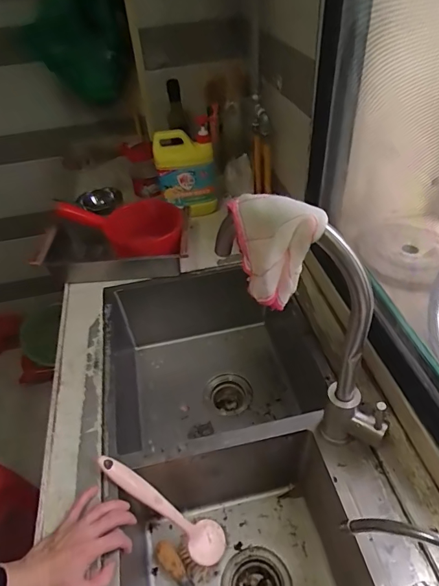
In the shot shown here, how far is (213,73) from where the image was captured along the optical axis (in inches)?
44.29

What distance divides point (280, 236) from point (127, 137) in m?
1.16

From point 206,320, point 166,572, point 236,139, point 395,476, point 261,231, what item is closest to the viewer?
point 261,231

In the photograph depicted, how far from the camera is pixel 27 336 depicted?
1877 mm

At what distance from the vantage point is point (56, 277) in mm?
1744

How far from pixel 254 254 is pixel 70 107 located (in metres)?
1.14

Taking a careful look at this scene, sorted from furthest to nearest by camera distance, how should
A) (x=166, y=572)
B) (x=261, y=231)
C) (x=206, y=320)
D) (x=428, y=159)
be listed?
(x=206, y=320) → (x=428, y=159) → (x=166, y=572) → (x=261, y=231)

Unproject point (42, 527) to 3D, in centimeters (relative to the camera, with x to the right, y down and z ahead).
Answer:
(-24.2, 32.1, 56.8)

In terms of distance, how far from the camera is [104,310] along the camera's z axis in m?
0.87

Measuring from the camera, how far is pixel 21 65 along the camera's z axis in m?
1.21

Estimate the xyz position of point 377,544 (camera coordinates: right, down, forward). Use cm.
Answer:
(20.2, 32.1, 53.1)

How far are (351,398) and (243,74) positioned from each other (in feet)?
3.15

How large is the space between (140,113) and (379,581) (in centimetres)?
136.7

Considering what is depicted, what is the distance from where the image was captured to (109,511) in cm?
56.4

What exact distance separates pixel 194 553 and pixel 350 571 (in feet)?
0.81

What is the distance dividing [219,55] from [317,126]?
56.6 centimetres

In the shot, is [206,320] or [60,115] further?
[60,115]

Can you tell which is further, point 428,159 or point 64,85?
point 64,85

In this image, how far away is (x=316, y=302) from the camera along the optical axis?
82.8 cm

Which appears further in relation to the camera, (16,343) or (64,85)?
(16,343)

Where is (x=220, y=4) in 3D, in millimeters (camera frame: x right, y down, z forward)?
(2, -696, 1005)

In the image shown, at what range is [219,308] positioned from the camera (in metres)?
1.05

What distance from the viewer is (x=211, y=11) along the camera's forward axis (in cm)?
102.1
